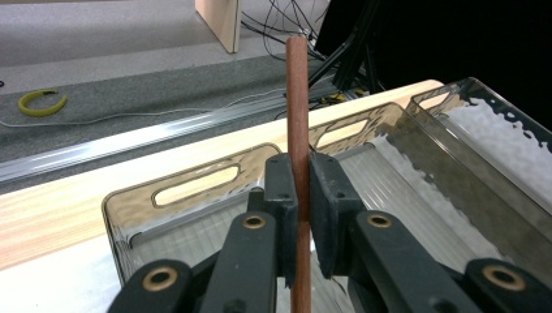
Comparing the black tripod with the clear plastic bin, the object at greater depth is the black tripod.
